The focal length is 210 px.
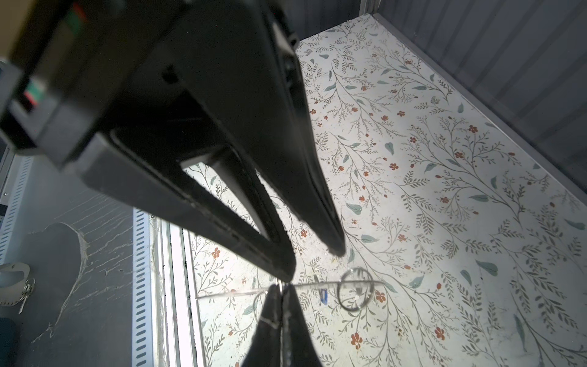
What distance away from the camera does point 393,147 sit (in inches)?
18.26

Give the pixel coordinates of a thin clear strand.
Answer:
(243,292)

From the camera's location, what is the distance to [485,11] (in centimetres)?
43.1

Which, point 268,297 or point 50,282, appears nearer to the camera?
point 268,297

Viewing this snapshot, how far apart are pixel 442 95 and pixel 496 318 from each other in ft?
1.428

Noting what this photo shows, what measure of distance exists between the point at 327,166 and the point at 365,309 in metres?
0.265

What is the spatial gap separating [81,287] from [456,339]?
0.703 m

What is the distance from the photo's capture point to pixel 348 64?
23.65 inches

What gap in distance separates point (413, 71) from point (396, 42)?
12.7cm

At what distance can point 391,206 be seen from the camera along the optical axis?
40.9cm

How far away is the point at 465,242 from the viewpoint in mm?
362

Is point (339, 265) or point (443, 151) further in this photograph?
point (443, 151)

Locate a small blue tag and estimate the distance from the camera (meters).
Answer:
[323, 295], 0.362 meters

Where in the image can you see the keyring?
[355, 289]

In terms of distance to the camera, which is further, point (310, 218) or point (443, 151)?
point (443, 151)

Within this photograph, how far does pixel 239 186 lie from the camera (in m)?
0.100

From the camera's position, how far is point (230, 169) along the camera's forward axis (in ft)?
0.334

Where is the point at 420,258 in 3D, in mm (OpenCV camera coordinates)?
(243, 132, 363)

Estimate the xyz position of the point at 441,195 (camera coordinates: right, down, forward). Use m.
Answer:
(0.311, 0.031, 0.403)

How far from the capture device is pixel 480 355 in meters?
0.299
